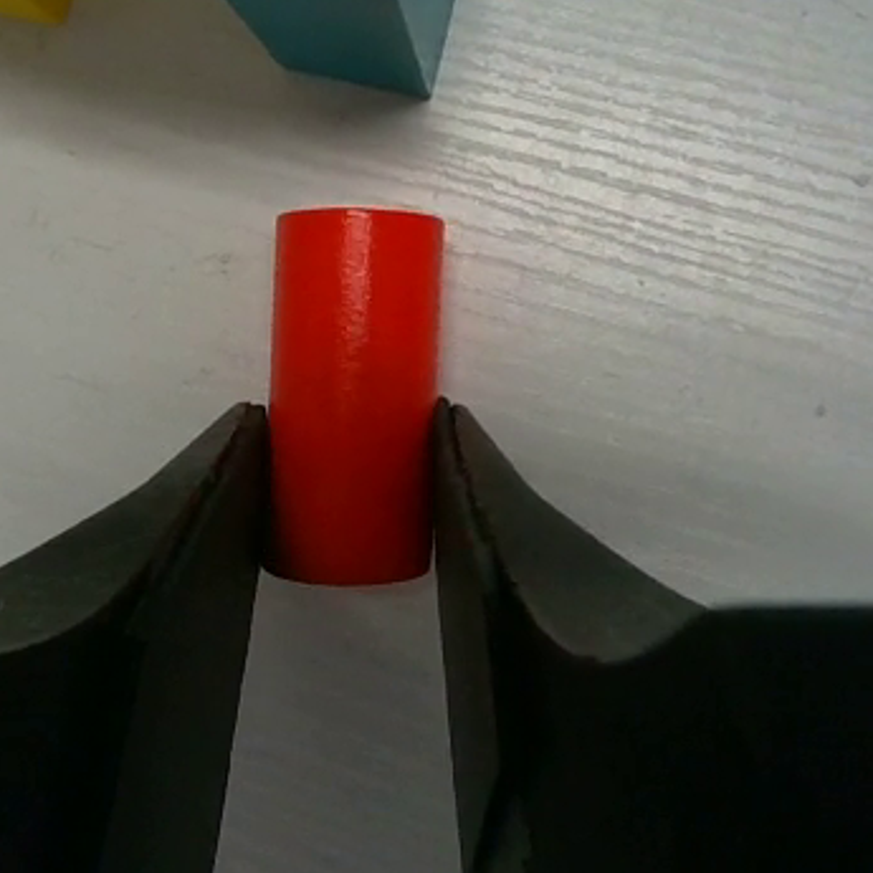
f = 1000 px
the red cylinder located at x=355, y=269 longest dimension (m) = 0.05
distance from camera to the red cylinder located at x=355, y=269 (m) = 0.14
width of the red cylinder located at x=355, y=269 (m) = 0.02
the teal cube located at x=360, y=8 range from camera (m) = 0.12
